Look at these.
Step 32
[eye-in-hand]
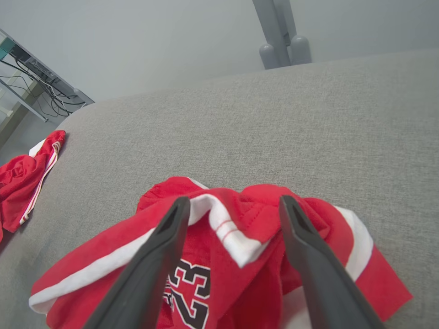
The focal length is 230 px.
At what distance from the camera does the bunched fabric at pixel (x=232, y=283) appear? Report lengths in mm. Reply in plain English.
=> From the look of it, the bunched fabric at pixel (x=232, y=283) is 97 millimeters from the camera.
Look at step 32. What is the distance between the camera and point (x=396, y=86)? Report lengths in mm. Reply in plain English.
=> The depth of point (x=396, y=86) is 205 millimeters.
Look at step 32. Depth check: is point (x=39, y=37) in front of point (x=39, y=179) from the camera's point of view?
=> no
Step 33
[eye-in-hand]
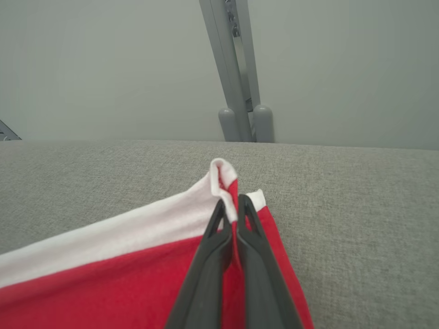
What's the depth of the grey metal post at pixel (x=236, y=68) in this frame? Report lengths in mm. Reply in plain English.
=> The depth at the grey metal post at pixel (x=236, y=68) is 440 millimeters.
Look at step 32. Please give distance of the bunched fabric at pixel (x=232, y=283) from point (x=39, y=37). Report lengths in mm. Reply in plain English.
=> Between the bunched fabric at pixel (x=232, y=283) and point (x=39, y=37), the distance is 1150 millimeters.
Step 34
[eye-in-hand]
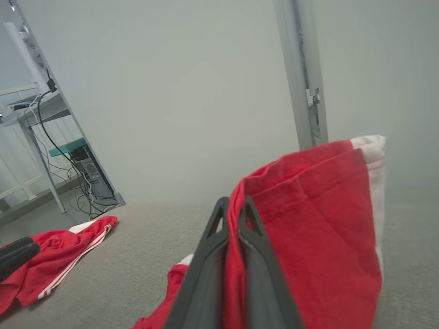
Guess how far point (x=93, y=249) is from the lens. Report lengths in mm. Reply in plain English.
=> From the look of it, point (x=93, y=249) is 419 millimeters from the camera.
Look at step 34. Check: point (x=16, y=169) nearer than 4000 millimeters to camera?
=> yes
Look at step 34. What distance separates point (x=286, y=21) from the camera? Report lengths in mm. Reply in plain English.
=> The camera's distance to point (x=286, y=21) comes out to 506 millimeters.
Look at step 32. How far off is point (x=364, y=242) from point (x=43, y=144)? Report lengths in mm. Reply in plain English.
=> The Euclidean distance from point (x=43, y=144) to point (x=364, y=242) measures 587 millimeters.
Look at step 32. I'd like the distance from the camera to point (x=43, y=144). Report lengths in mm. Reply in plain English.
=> Point (x=43, y=144) has a depth from the camera of 486 millimeters.
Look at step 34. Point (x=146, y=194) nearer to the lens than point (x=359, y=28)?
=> no
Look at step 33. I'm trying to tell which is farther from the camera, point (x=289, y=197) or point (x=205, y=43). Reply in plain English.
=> Of the two, point (x=289, y=197) and point (x=205, y=43), the farther is point (x=205, y=43).
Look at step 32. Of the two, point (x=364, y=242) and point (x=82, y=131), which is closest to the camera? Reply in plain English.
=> For point (x=364, y=242) versus point (x=82, y=131), closer to the camera is point (x=364, y=242).
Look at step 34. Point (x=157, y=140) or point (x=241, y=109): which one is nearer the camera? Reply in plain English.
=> Depth-wise, of point (x=157, y=140) and point (x=241, y=109), the nearer is point (x=241, y=109).
